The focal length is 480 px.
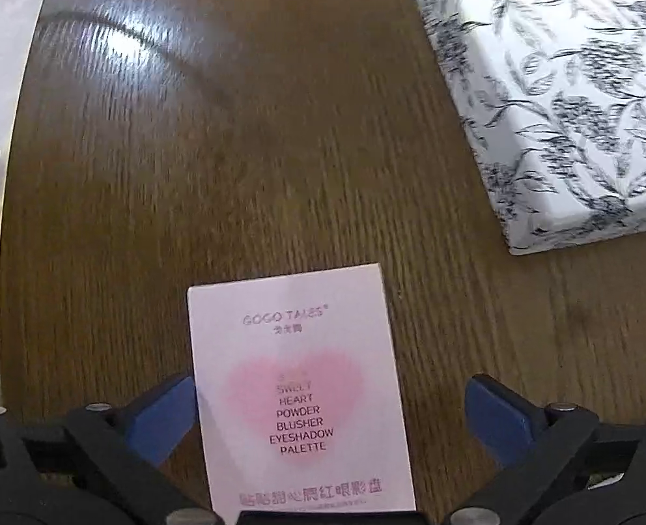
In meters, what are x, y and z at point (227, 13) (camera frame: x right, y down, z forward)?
(-0.056, -0.144, 0.251)

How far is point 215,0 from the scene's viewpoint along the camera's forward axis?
25.5cm

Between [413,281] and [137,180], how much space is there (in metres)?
0.135

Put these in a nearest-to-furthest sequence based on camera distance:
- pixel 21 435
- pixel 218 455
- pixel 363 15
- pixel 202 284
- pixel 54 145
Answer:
1. pixel 21 435
2. pixel 218 455
3. pixel 202 284
4. pixel 54 145
5. pixel 363 15

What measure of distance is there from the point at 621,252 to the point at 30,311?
0.284 meters

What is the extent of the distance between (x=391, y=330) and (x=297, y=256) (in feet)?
0.163

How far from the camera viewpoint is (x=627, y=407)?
0.182 meters

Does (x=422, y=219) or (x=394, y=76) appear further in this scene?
(x=394, y=76)

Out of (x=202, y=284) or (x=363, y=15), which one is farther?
(x=363, y=15)

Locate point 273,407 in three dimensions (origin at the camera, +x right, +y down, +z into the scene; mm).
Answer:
(-19, 56, 182)

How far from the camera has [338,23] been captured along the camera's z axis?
0.814ft

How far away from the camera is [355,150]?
221 millimetres

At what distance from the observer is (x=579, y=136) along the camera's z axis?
0.583 ft

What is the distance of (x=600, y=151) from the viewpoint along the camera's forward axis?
6.93 inches

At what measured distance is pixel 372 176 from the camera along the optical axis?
0.216m

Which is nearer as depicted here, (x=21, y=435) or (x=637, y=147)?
(x=21, y=435)

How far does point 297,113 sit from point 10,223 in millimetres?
156

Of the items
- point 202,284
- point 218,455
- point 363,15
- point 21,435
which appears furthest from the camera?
point 363,15

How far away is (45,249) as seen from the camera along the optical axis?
8.01 inches

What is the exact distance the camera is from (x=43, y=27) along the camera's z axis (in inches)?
9.98

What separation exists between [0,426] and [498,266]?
192 mm

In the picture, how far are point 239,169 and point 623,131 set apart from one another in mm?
176

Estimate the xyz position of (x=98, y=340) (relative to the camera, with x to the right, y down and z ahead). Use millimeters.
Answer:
(-96, 33, 190)
